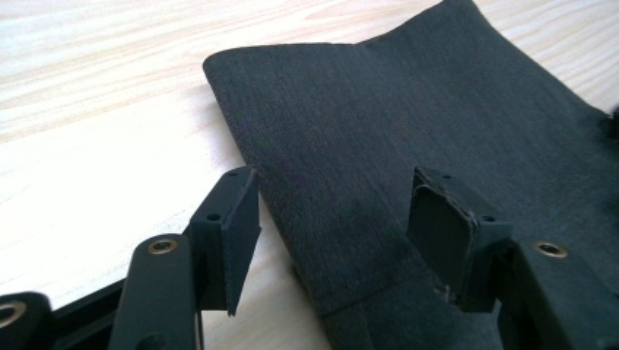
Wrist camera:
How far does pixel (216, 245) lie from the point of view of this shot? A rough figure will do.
7 cm.
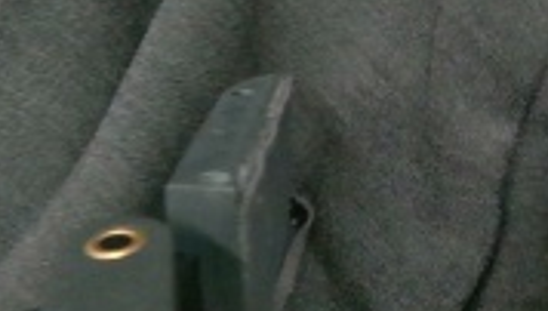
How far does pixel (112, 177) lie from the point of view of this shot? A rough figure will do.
11 cm.
